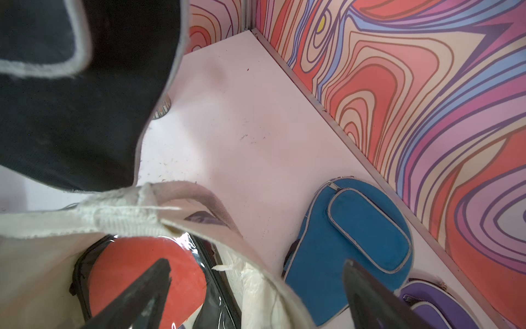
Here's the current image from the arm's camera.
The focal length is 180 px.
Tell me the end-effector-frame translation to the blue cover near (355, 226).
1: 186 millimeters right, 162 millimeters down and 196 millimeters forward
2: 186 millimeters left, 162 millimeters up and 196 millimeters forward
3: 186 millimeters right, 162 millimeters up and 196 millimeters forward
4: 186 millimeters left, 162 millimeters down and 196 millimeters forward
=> 1: 186 millimeters right, 162 millimeters down and 196 millimeters forward
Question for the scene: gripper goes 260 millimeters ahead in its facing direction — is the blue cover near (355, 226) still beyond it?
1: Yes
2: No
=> 2: No
